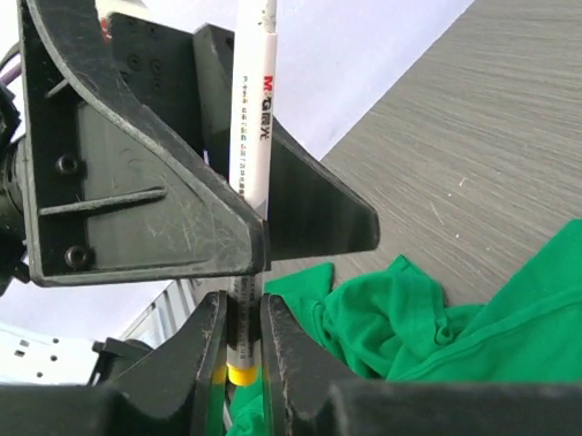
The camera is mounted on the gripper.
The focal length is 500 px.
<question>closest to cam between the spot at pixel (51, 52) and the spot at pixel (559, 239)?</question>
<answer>the spot at pixel (51, 52)</answer>
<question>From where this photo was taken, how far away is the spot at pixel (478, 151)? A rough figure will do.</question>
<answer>52 cm, roughly.</answer>
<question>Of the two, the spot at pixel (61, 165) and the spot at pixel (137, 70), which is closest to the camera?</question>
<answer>Pretty sure it's the spot at pixel (61, 165).</answer>
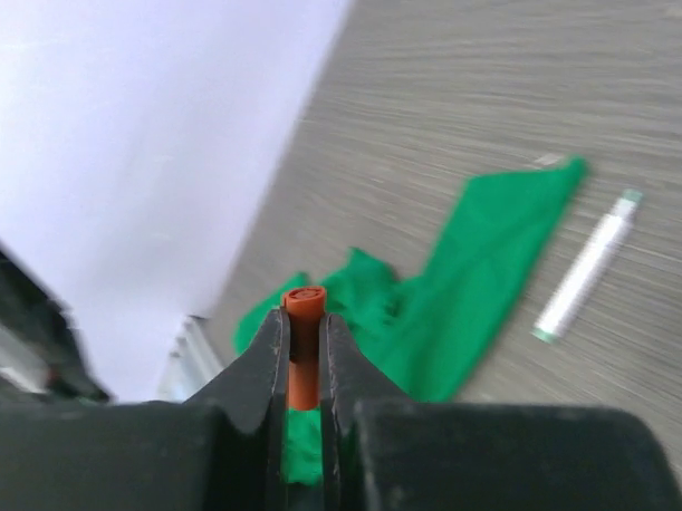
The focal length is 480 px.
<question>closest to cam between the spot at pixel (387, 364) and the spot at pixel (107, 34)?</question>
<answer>the spot at pixel (387, 364)</answer>
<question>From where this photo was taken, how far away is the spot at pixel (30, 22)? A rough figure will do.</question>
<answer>56 cm, roughly.</answer>
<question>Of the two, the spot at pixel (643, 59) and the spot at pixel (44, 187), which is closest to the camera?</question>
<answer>Pretty sure it's the spot at pixel (643, 59).</answer>
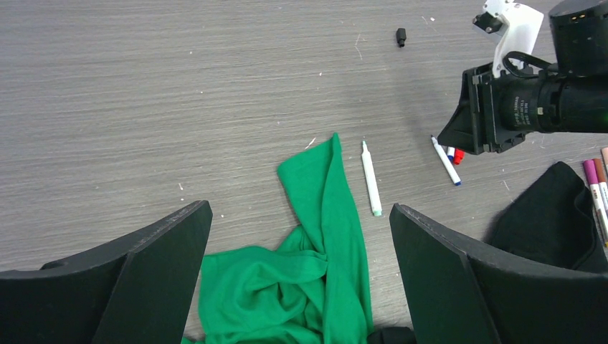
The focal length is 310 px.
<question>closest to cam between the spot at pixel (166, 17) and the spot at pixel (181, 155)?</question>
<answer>the spot at pixel (181, 155)</answer>
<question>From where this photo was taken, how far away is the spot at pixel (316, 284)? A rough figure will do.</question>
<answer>35 cm, roughly.</answer>
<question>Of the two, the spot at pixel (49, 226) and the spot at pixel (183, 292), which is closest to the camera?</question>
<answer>Pretty sure it's the spot at pixel (183, 292).</answer>
